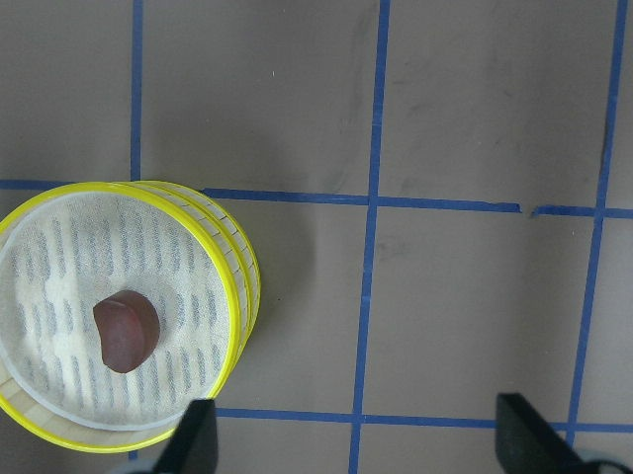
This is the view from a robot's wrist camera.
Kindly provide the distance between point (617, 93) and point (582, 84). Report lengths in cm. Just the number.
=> 3.8
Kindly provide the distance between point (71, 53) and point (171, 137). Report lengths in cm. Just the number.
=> 12.6
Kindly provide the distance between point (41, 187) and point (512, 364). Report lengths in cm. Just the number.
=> 52.7
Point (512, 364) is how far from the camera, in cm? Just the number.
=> 49.1
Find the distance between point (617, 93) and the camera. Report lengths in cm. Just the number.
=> 45.7
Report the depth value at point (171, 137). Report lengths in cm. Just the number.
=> 45.9
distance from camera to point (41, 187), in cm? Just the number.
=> 46.4
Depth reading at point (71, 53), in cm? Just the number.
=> 44.9
